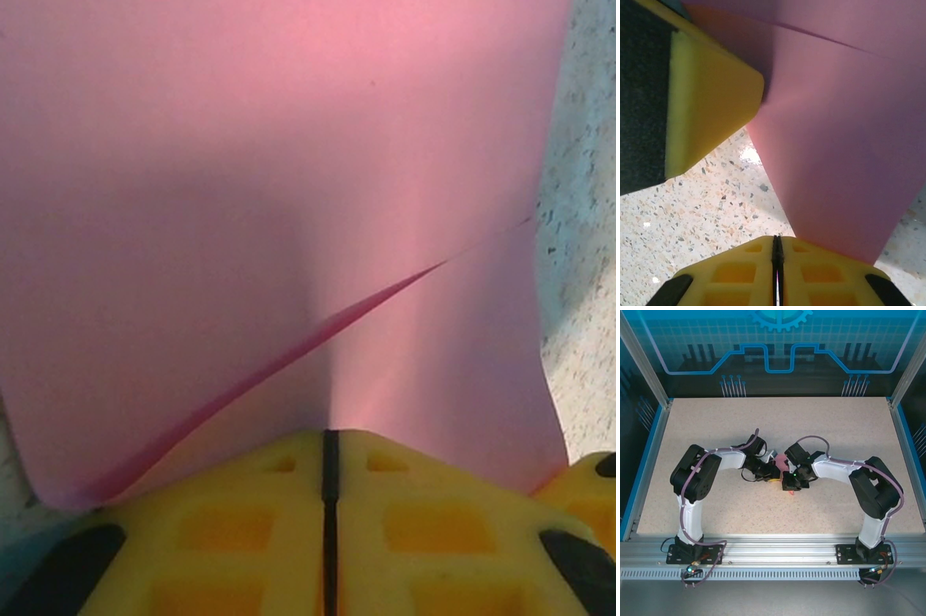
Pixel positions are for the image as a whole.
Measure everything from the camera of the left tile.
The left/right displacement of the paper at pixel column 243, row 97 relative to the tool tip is 1cm left.
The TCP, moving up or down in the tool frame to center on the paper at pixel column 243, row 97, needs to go 6cm up.
